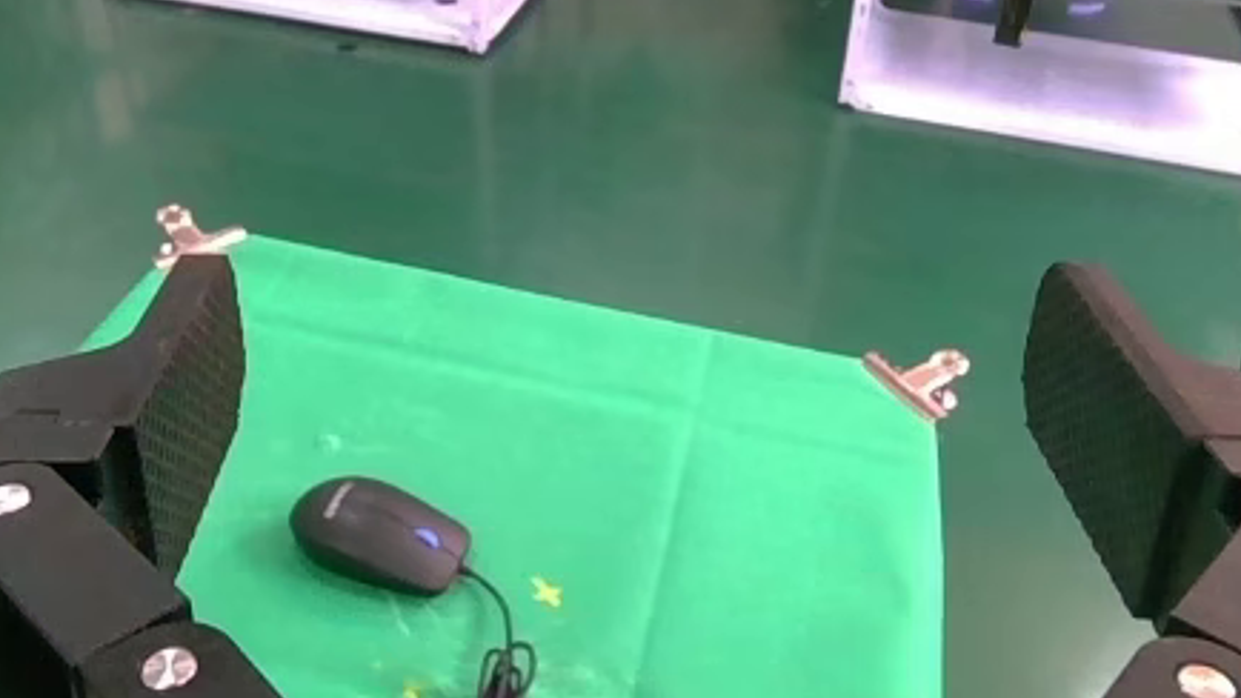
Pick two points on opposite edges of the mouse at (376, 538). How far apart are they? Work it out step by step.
Physical size ≈ 5.4 cm
Edges: (363, 581), (394, 486)
Size in pixels = √((394 - 363)² + (581 - 486)²) = 100 px
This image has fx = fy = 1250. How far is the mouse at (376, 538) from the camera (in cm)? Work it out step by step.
Distance from the camera = focal length × physical size / size in pixels = 1250 × 5.4 / 100 = 67.5 cm
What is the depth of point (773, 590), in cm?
72.2
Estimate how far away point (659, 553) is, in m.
0.739
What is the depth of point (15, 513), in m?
0.102
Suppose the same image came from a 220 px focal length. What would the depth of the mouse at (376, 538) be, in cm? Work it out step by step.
Distance from the camera = focal length × physical size / size in pixels = 220 × 5.4 / 100 = 11.9 cm
